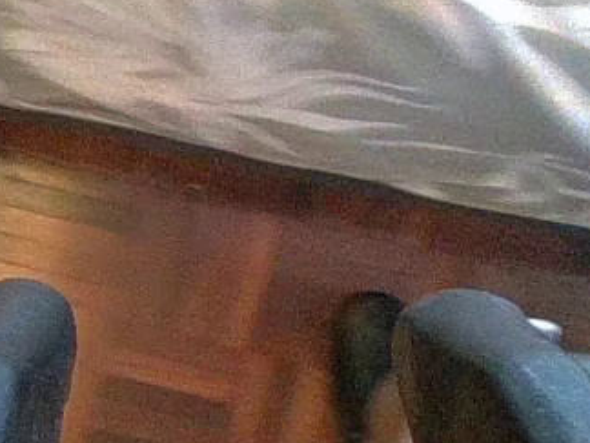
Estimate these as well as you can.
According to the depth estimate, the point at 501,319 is 91 mm from the camera.
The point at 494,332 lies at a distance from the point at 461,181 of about 368 mm.
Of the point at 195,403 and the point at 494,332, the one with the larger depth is the point at 195,403.
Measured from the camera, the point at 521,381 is 76 mm away.
